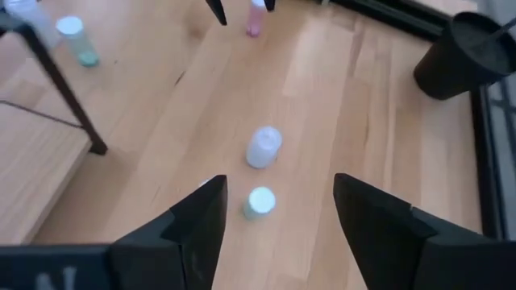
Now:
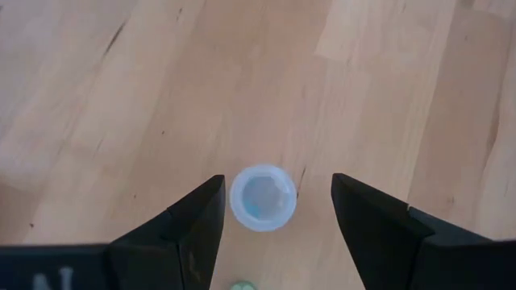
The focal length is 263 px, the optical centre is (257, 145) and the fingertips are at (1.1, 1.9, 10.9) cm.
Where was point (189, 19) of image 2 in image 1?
[218, 73]
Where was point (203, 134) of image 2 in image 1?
[228, 125]
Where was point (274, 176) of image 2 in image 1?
[270, 135]
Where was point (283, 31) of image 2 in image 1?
[265, 81]
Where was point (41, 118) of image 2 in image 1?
[138, 116]
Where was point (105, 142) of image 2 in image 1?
[176, 128]
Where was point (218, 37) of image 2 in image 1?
[233, 82]
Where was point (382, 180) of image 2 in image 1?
[318, 151]
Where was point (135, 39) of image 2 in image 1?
[191, 80]
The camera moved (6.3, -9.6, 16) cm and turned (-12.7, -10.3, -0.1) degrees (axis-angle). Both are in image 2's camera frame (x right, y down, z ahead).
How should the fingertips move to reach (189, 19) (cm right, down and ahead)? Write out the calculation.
Same point in image 1: (218, 73)
Lens distortion: small
Corrected for the turn = (218, 73) rotated by (12.7, 10.3, 0.1) degrees = (265, 6)
Disparity in x = 265 - 189 = 76 px
Pixels from centre = 265 - 257 = 8 px
Depth = (focal length * move right - pixels from centre * move ahead) / disparity = (263 * 6.3 - 8 * 16) / 76 = (1656.9 - 128) / 76 = 1528.9 / 76 = 20.1 cm
Right of the camera = (x - centre x) * depth / focal length = (189 - 257) * 20.1 / 263 = -5.2 cm
Down from the camera = (y - centre y) * depth / focal length = (19 - 145) * 20.1 / 263 = -9.6 cm
From the fingertips = (right, down, depth) - fingertips = (-5.2, -9.6, 20.1) - (1.1, 1.9, 10.9) = (-6.3, -11.5, 9.2) cm
Between the fingers? no
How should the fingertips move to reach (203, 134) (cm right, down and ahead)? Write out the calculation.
Same point in image 1: (228, 125)
Lens distortion: small
Corrected for the turn = (228, 125) rotated by (12.7, 10.3, 0.1) degrees = (275, 64)
Disparity in x = 275 - 203 = 72 px
Pixels from centre = 275 - 257 = 18 px
Depth = (focal length * move right - pixels from centre * move ahead) / disparity = (263 * 6.3 - 18 * 16) / 72 = (1656.9 - 288) / 72 = 1368.9 / 72 = 19.0 cm
Right of the camera = (x - centre x) * depth / focal length = (203 - 257) * 19.0 / 263 = -3.9 cm
Down from the camera = (y - centre y) * depth / focal length = (134 - 145) * 19.0 / 263 = -0.8 cm
From the fingertips = (right, down, depth) - fingertips = (-3.9, -0.8, 19.0) - (1.1, 1.9, 10.9) = (-5.0, -2.7, 8.1) cm
Between the fingers? no
